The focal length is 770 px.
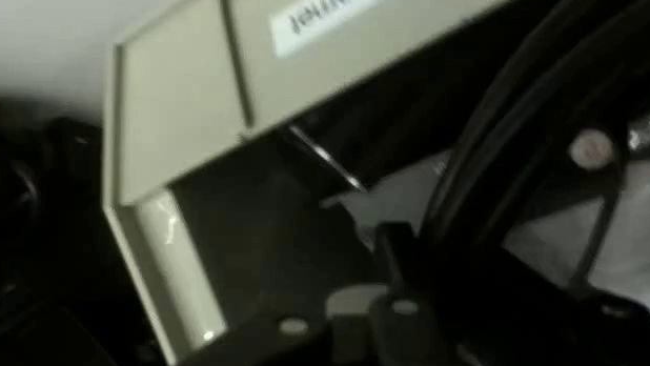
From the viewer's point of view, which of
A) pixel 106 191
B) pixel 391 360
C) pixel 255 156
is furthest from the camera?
pixel 255 156

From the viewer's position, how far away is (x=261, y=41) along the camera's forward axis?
0.21 m

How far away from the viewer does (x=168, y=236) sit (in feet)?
0.73

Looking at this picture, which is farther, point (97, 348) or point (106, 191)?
point (97, 348)

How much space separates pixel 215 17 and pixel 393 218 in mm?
75

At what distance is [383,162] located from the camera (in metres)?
0.21

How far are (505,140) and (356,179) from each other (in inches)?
2.62

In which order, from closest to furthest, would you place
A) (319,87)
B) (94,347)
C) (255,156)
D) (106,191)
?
(319,87) < (106,191) < (255,156) < (94,347)

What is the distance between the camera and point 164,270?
0.23 meters

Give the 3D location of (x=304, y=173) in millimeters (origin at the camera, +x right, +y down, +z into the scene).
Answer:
(-6, -3, 228)

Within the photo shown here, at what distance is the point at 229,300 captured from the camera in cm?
22.5

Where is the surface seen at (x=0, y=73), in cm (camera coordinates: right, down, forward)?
(-12.5, -4.2, 29.6)

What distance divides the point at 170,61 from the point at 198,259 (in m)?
0.06

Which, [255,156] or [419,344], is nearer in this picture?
[419,344]

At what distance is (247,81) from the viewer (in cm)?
20.6

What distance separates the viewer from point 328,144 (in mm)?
207

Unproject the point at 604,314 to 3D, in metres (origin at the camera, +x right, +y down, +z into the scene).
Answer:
(0.046, 0.022, 0.127)

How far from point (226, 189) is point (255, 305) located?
1.52 inches

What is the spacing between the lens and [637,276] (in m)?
0.29

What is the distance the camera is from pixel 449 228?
6.14 inches

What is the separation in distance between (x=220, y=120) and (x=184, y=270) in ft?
0.15

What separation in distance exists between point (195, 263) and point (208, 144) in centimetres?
3.7
